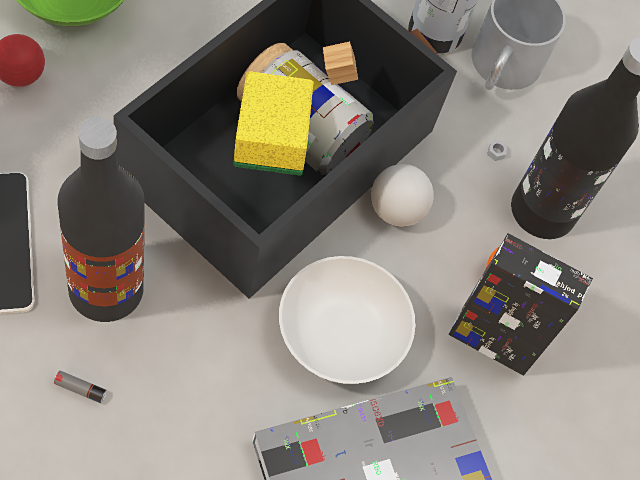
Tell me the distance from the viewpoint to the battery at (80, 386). Approximately 116 cm.
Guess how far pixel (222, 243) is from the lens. Approximately 119 cm.
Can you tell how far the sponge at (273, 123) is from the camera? Approximately 117 cm.
